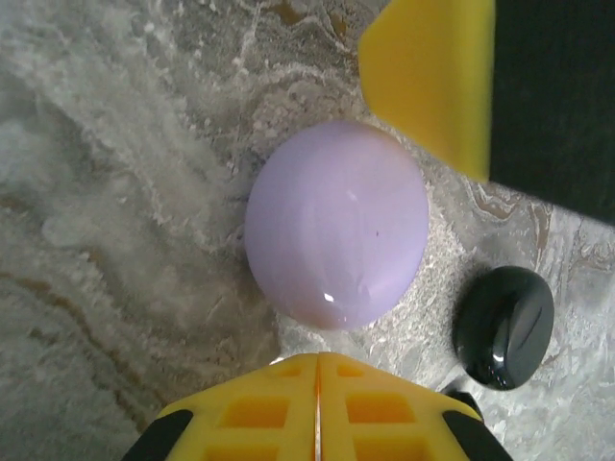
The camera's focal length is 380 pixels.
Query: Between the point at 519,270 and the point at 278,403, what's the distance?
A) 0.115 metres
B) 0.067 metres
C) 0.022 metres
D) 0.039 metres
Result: A
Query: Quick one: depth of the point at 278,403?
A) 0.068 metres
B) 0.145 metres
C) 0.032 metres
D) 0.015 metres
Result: A
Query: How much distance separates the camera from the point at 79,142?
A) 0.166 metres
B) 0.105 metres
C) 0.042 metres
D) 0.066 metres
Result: D
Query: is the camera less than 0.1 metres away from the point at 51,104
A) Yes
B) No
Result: A
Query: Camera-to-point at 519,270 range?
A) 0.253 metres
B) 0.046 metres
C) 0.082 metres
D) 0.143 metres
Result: D
